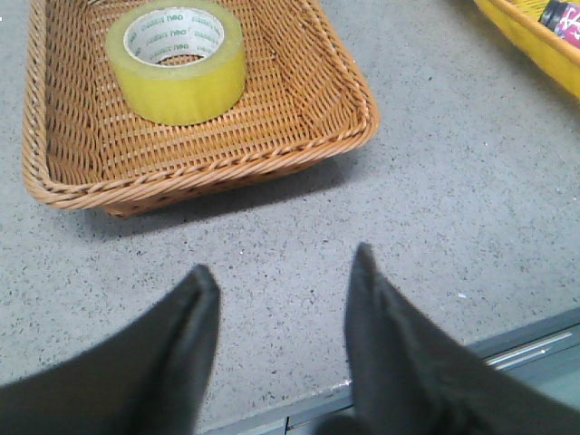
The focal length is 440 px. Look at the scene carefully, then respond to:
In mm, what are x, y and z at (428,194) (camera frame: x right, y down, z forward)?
(112, -2, 362)

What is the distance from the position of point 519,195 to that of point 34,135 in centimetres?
36.4

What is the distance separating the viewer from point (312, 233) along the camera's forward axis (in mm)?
338

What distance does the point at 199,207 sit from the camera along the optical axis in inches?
13.73

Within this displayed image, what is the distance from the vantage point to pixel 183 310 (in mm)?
92

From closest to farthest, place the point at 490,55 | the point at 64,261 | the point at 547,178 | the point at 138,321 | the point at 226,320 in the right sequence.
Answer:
the point at 138,321 → the point at 226,320 → the point at 64,261 → the point at 547,178 → the point at 490,55

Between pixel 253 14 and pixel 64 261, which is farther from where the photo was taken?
pixel 253 14

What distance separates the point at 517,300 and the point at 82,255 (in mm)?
310

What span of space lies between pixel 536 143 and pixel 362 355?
0.364m

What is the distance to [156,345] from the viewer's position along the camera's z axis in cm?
7.8

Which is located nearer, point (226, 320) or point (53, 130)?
point (226, 320)

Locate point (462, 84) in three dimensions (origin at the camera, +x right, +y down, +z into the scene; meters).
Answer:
(0.169, -0.111, 0.439)

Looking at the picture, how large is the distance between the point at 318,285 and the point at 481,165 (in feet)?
0.595

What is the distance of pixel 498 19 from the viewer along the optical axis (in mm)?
460

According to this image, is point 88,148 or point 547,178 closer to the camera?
point 88,148

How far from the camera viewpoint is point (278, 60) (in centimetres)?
43.0

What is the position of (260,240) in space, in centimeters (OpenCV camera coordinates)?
(-2.3, 3.2, 33.3)

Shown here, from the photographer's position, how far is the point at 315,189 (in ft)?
1.186

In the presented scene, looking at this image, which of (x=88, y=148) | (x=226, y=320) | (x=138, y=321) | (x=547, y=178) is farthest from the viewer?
(x=547, y=178)

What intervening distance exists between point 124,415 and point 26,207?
1.104 feet

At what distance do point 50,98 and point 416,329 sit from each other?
33.6 centimetres

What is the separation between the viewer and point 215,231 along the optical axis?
1.104ft

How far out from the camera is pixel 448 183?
1.211 feet
